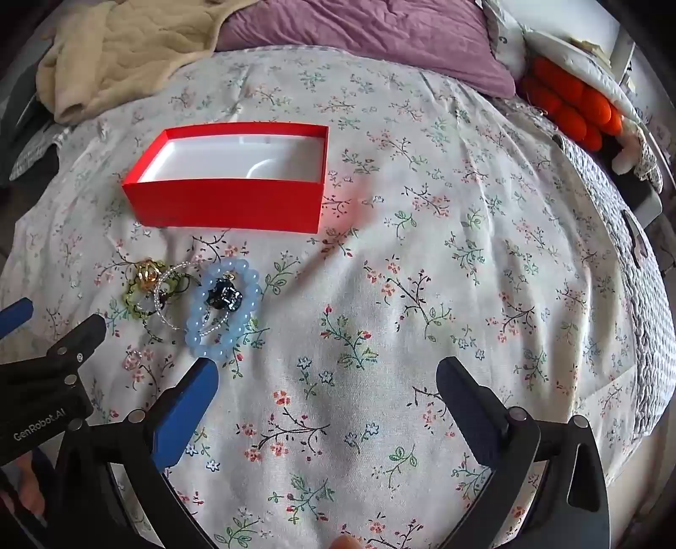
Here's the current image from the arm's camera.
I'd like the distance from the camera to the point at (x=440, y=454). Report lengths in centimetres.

14

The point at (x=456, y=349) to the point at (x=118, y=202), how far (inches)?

15

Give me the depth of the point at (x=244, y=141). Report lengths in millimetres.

219

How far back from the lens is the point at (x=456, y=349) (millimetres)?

180

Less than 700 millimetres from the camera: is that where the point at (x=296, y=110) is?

yes

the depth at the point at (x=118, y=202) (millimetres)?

214

